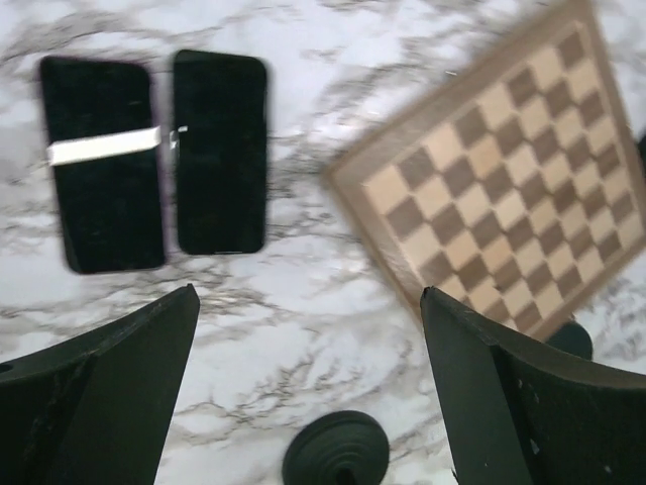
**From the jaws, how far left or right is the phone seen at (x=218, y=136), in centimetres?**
Just about 7 cm to the left.

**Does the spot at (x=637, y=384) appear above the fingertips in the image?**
No.

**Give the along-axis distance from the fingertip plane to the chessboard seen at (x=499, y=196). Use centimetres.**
19 cm in the pointing direction.

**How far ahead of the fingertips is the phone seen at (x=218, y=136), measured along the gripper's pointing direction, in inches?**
About 7 in.

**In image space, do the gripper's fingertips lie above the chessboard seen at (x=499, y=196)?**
No.

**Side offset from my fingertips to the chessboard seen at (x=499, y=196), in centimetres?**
Should be 17 cm to the right.

